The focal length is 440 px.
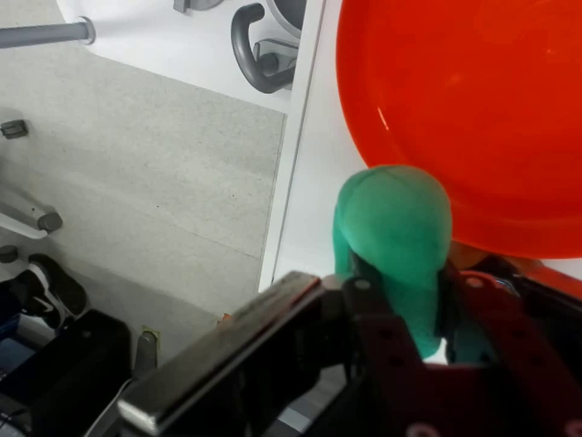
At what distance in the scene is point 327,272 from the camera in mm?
292

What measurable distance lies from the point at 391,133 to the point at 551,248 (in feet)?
0.31

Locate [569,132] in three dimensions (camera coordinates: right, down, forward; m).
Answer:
(0.127, -0.039, 0.195)

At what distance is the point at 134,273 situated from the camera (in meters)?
1.64

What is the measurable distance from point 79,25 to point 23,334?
1.80 meters

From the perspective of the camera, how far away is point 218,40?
65.5cm

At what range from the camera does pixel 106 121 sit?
4.552 ft

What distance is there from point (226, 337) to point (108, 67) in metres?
1.38

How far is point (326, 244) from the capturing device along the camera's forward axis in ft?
0.93

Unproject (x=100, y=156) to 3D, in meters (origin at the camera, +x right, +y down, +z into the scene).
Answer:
(-0.606, -0.199, 1.458)

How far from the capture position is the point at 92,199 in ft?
5.12

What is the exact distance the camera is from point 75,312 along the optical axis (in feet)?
5.79

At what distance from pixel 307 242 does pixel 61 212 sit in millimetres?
1601

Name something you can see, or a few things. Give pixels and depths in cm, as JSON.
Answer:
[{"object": "soft ball", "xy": [398, 212], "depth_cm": 14.3}]

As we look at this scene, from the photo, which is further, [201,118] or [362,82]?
[201,118]

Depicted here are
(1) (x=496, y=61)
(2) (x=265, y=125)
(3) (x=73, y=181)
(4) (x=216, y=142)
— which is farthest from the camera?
(3) (x=73, y=181)

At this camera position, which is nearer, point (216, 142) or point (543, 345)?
point (543, 345)

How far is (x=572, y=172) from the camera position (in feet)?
0.66
